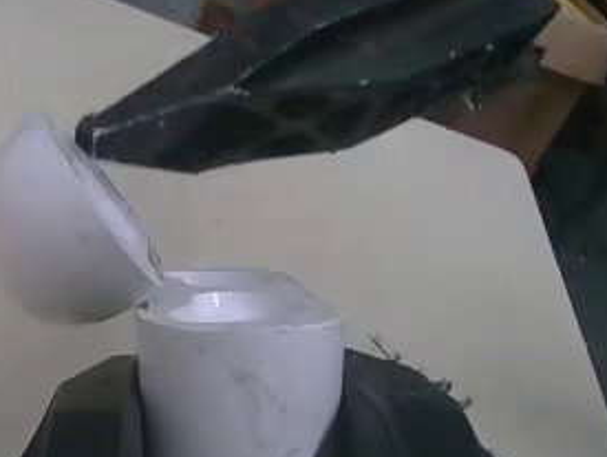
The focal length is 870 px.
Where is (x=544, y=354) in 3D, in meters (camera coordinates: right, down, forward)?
(0.119, 0.065, 0.456)

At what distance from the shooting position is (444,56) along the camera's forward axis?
0.433 feet

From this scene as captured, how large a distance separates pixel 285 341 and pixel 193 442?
0.042 feet

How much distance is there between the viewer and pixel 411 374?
0.09 metres

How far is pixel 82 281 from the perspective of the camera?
0.292ft

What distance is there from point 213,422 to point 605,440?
37.3 cm

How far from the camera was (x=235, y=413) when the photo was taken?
78mm

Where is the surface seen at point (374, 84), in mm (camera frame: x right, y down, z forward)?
(9, -19, 121)

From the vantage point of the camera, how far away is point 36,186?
8.3cm

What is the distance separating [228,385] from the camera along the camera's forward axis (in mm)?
78

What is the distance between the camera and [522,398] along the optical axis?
0.41 m

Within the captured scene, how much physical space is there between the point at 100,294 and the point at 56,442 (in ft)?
0.07

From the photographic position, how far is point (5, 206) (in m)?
0.09

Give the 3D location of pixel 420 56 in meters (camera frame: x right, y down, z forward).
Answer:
(0.016, -0.024, 0.129)

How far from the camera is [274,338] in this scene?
0.257 feet

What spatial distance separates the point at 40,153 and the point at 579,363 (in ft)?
1.38

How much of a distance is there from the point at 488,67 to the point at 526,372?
31.3 centimetres
